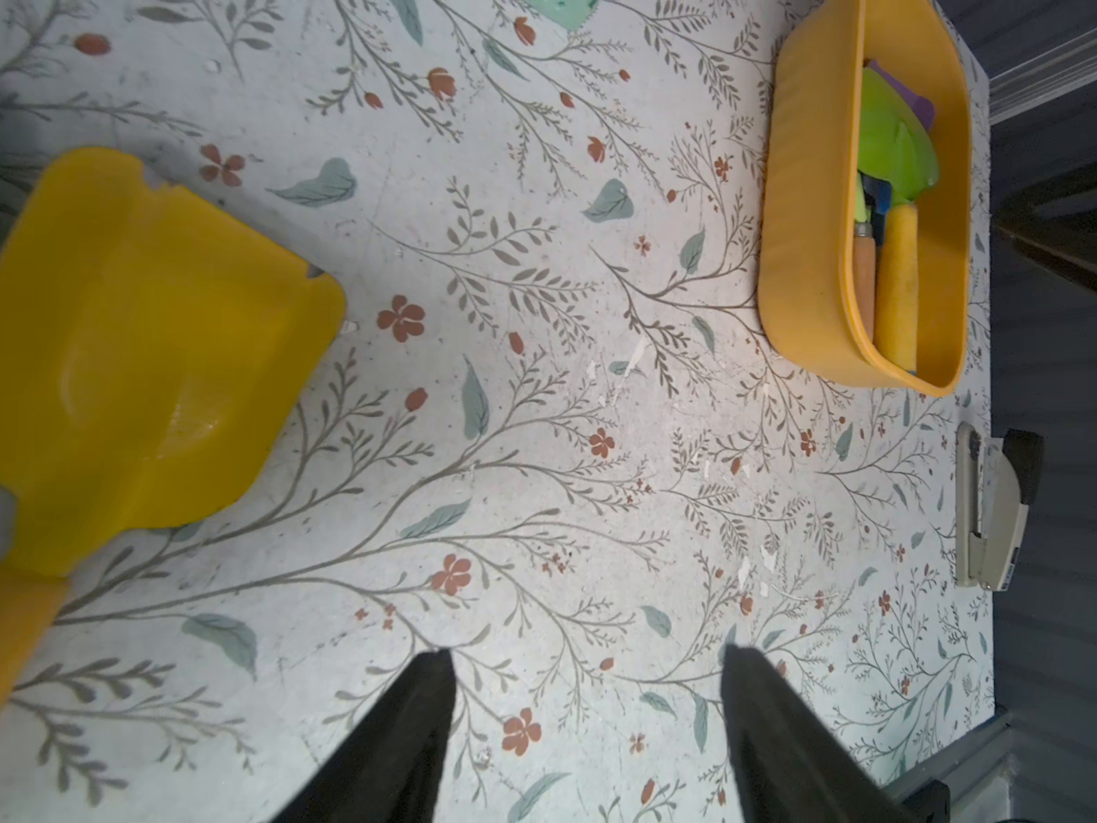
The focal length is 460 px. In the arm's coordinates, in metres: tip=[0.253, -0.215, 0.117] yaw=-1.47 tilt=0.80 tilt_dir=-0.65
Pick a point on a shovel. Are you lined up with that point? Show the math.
Shovel: at (146, 330)
Where the gripper would land if it went straight down: (431, 572)
Error right in the image ~ -0.084 m
Error up in the image ~ 0.075 m
Image right, in the arm's axes = (cos(yaw), sin(yaw)) = (cos(-1.47), sin(-1.47)) = (0.101, -0.995)
Image up, in the arm's axes = (-sin(yaw), cos(yaw)) = (0.995, 0.101)
Move = error right * image right + error up * image up = -0.084 * (0.101, -0.995) + 0.075 * (0.995, 0.101) = (0.066, 0.091) m
New position = tip + move = (0.253, -0.215) + (0.066, 0.091) = (0.319, -0.124) m
Distance to move = sqrt(0.066**2 + 0.091**2) = 0.112 m
Lined up (within 0.02 m)? 0.112 >= 0.02, so no
